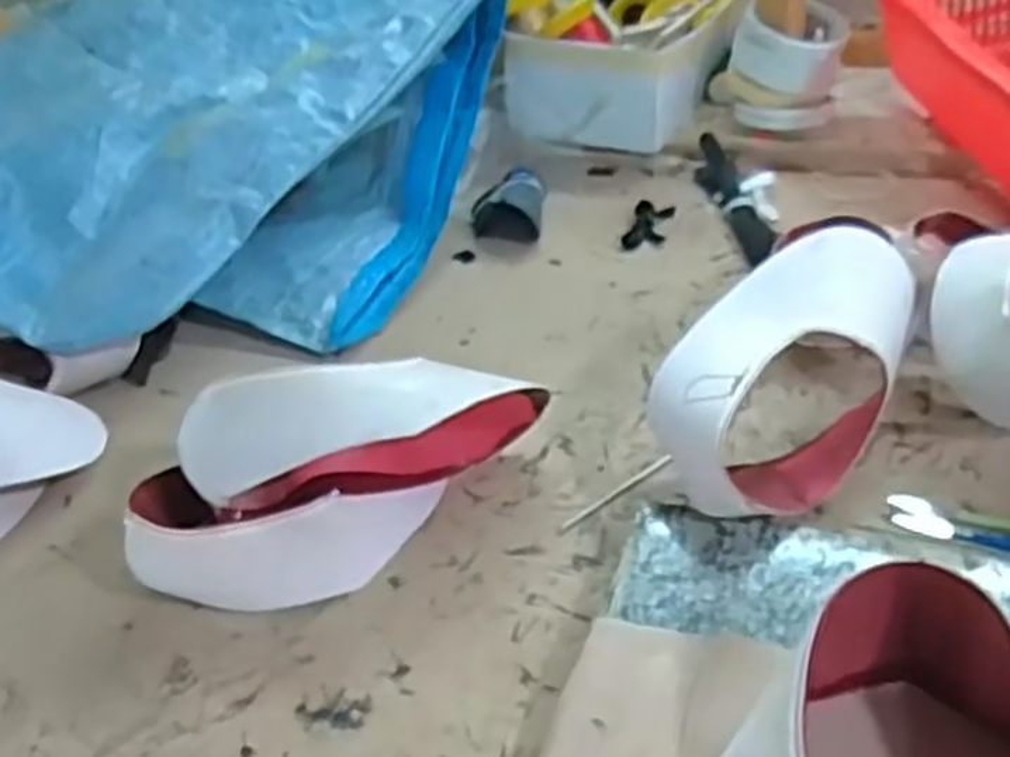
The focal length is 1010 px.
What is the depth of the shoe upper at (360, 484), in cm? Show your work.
Edges: (126, 560), (547, 393)
Actual span ≈ 25.8 cm
Apparent span = √((547 - 126)² + (560 - 393)²) = 453 px
Depth = focal length · actual span / apparent span = 1010 · 25.8 / 453 = 57.5 cm
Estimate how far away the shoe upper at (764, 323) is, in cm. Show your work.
Edges: (681, 484), (912, 272)
Actual span ≈ 18.5 cm
Apparent span = √((912 - 681)² + (484 - 272)²) = 314 px
Depth = focal length · actual span / apparent span = 1010 · 18.5 / 314 = 59.5 cm
